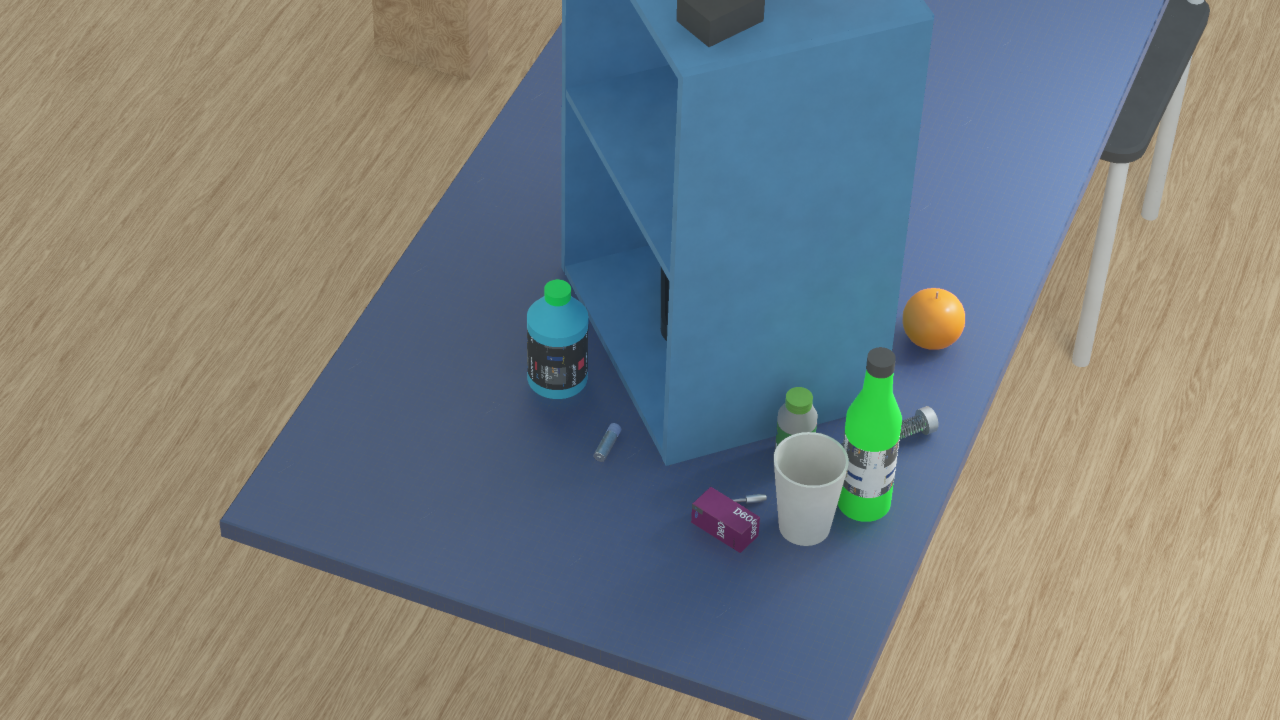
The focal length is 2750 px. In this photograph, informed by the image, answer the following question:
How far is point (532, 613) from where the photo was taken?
9.676 ft

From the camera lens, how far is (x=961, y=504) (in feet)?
13.663

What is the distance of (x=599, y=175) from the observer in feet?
10.577

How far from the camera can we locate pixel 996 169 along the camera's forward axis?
3.466 m

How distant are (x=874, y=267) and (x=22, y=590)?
1596 millimetres

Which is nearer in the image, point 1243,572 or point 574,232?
point 574,232

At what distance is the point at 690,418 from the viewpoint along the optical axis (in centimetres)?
306.0

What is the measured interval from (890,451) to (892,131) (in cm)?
35.7

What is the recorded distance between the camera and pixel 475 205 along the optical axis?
3398 millimetres

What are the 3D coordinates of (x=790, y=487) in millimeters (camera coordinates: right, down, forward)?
(162, 137, 2950)

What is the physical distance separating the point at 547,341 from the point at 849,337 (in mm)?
341

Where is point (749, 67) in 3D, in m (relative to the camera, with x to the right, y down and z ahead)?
(0.108, -0.290, 2.719)

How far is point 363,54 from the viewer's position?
4875 millimetres

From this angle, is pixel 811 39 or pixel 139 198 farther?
pixel 139 198

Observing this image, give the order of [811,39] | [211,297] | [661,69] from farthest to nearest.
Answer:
[211,297] > [661,69] > [811,39]

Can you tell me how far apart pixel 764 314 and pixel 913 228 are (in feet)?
1.521

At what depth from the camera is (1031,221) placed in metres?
3.400
